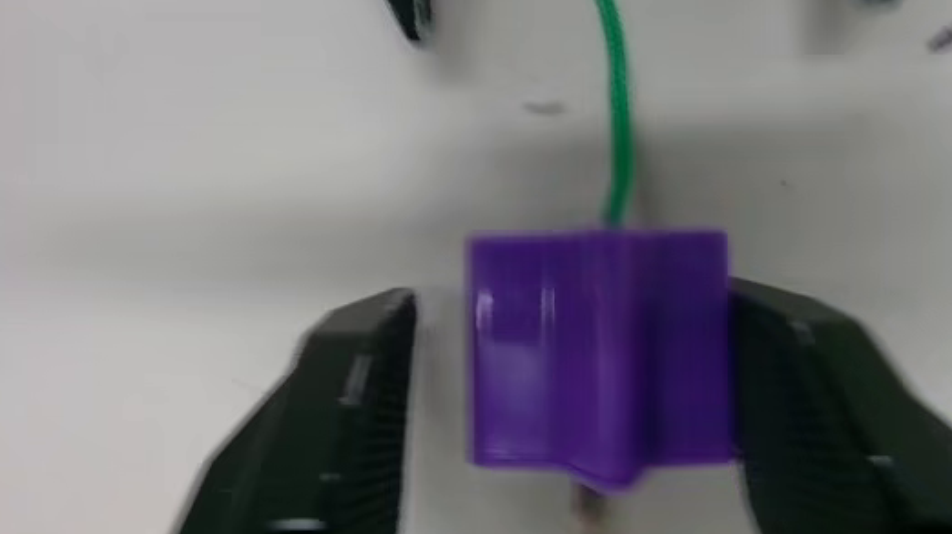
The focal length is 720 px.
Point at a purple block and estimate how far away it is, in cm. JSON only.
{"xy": [597, 327], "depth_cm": 8.6}
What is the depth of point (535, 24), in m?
0.108
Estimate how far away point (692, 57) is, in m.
0.106
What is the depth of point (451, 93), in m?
0.108
